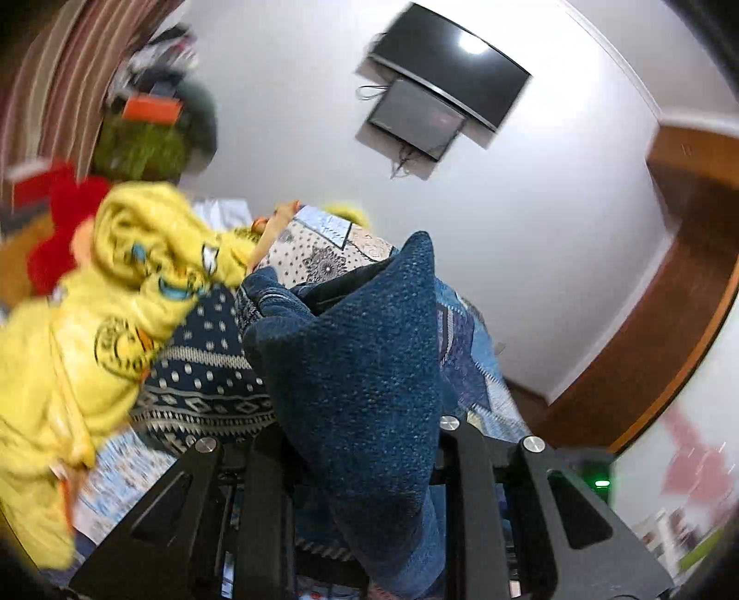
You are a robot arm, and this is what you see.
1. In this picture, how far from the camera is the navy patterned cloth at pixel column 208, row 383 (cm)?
Roughly 25.6 cm from the viewpoint.
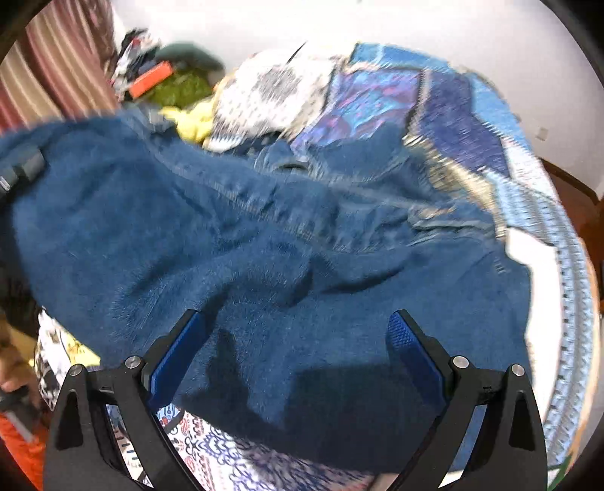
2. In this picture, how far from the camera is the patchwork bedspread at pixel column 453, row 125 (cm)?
Roughly 28.1 cm from the viewpoint.
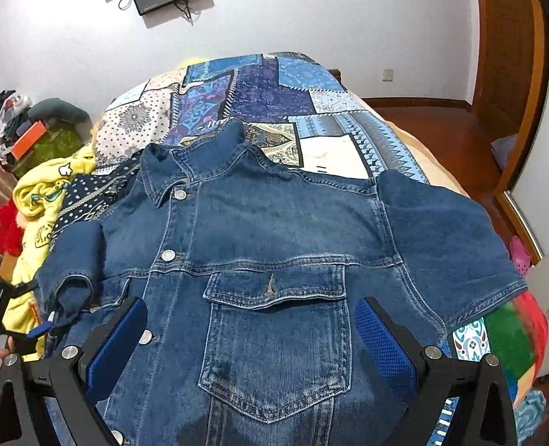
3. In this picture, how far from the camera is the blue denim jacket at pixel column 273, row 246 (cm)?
Roughly 25.4 cm from the viewpoint.
